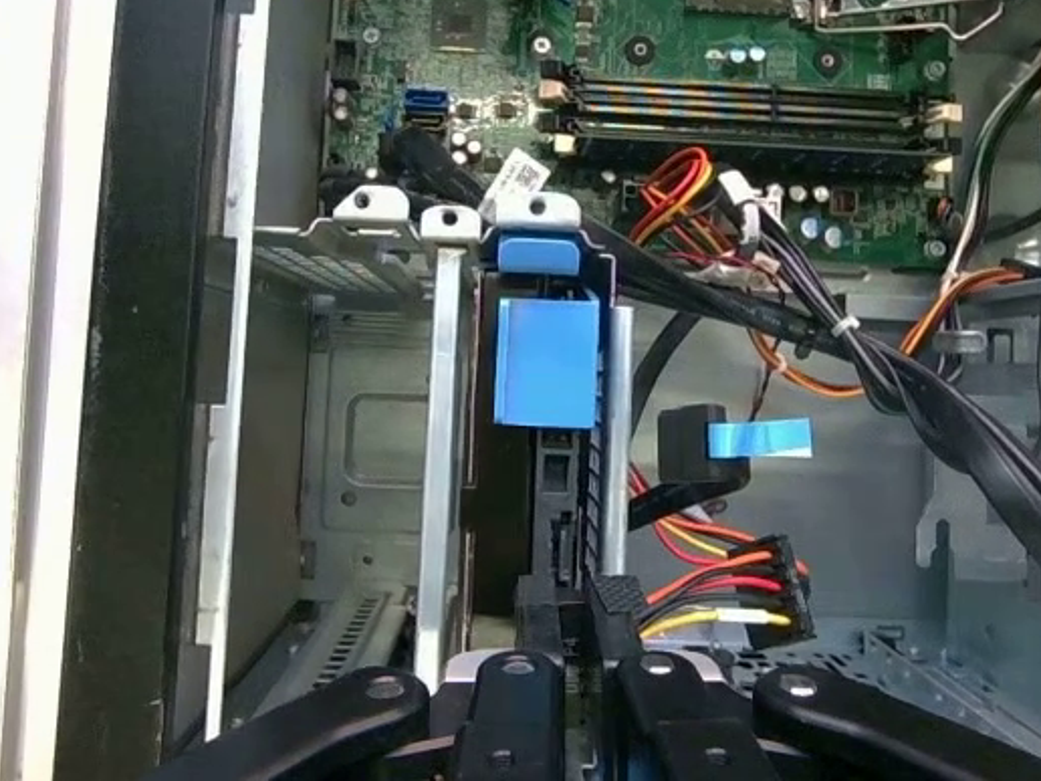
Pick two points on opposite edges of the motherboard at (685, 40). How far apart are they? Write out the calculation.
True size ≈ 24.2 cm
Endpoints: (333, 40), (947, 40)
Size in the image = 947 − 333 = 614 px
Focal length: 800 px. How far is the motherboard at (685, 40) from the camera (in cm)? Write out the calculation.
Distance = focal length × true size / size in the image = 800 × 24.2 / 614 = 31.5 cm
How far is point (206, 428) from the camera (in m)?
0.151
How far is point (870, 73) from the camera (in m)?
0.318
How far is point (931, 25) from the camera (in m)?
0.301
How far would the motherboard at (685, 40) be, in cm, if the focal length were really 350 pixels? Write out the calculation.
Distance = focal length × true size / size in the image = 350 × 24.2 / 614 = 13.8 cm
